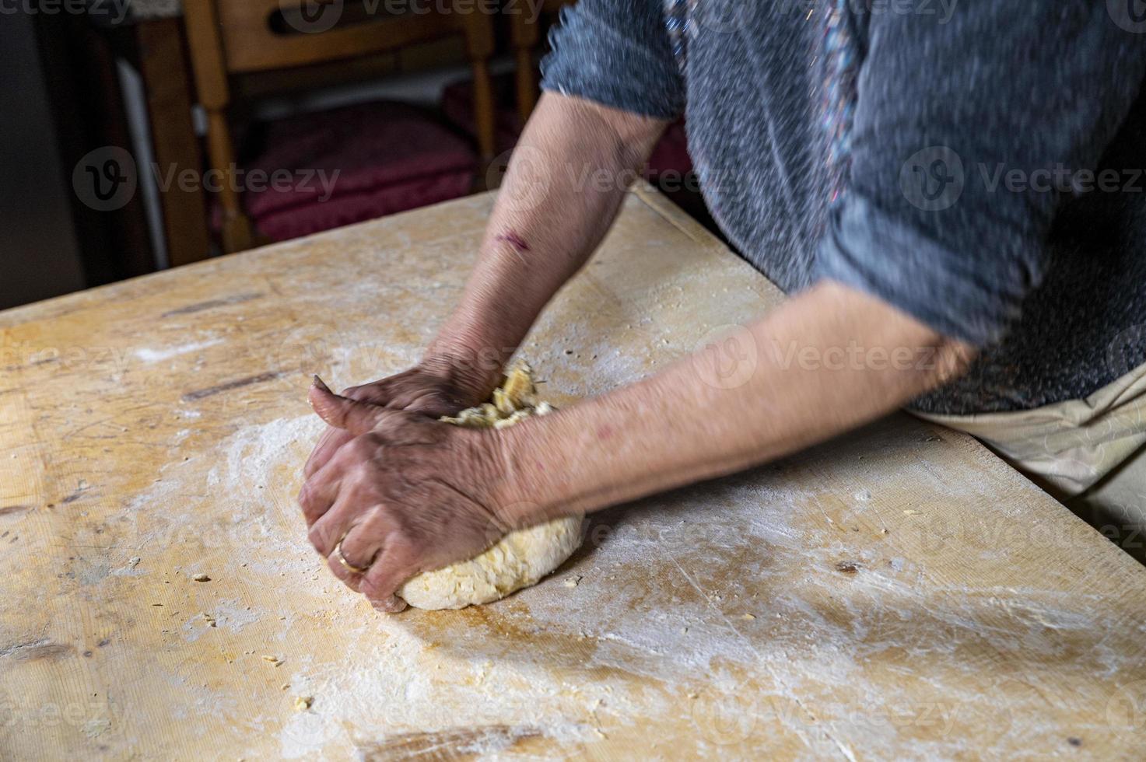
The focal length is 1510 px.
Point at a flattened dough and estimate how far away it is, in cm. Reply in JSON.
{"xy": [517, 544], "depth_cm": 117.1}
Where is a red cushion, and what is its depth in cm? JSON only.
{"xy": [362, 166], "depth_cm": 210.3}
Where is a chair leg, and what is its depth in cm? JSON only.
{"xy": [227, 186], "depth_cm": 203.1}
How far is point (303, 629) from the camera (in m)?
1.164
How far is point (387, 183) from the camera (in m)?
2.103
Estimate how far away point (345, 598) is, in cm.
118.8
